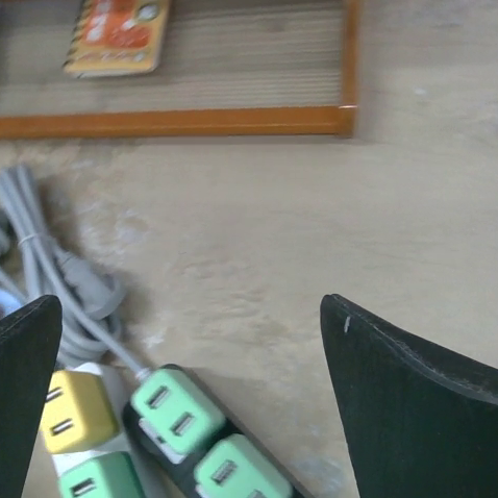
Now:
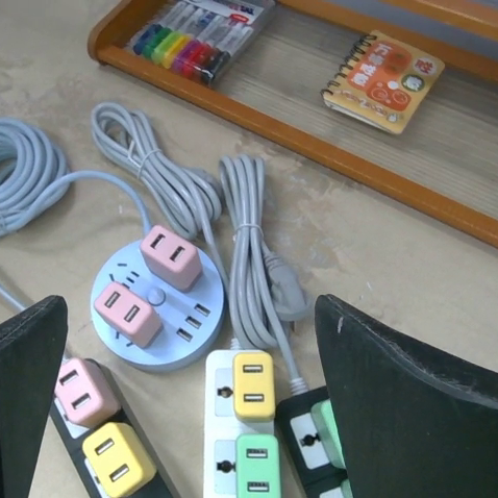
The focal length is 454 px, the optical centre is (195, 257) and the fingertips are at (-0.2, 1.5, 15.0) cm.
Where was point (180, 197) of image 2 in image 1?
out of view
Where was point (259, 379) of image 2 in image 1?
[62, 403]
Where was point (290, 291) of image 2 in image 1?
[88, 285]
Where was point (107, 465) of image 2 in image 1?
out of view
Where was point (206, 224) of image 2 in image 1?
out of view
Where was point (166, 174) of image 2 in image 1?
out of view
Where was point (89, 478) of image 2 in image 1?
out of view
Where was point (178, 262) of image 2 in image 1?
out of view
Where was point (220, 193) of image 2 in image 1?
out of view
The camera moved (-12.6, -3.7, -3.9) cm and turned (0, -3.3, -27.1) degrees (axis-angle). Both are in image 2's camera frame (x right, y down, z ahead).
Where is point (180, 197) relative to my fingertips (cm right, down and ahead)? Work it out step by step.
In image 1: out of view, so can't triangulate
Estimated depth: about 38.8 cm
Right of the camera = (x - centre x) * depth / focal length = (180 - 195) * 38.8 / 454 = -1.3 cm
Down from the camera = (y - centre y) * depth / focal length = (197 - 257) * 38.8 / 454 = -5.1 cm
Offset = (right, down, depth) - fingertips = (-1.3, -5.1, 38.8) - (-0.2, 1.5, 15.0) = (-1.1, -6.6, 23.8) cm
Between the fingers? no
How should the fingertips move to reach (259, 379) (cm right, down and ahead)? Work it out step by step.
In image 1: (62, 403)
Lens distortion: small
Without the rotation = (62, 403) rotated by (0, 3.3, 27.1) degrees = (38, 331)
Parallax in x = 38 - 259 = -221 px
Pixels from centre = 38 - 195 = -157 px
Depth = (focal length * move right - pixels from centre * move ahead) / parallax = (454 * (-12.6) - (-157) * (-3.9)) / (-221) = (-5720.4 - 612.3) / (-221) = -6332.7 / (-221) = 28.7 cm
Right of the camera = (x - centre x) * depth / focal length = (259 - 195) * 28.7 / 454 = 4.0 cm
Down from the camera = (y - centre y) * depth / focal length = (379 - 257) * 28.7 / 454 = 7.7 cm
Offset = (right, down, depth) - fingertips = (4.0, 7.7, 28.7) - (-0.2, 1.5, 15.0) = (4.2, 6.2, 13.7) cm
Between the fingers? no
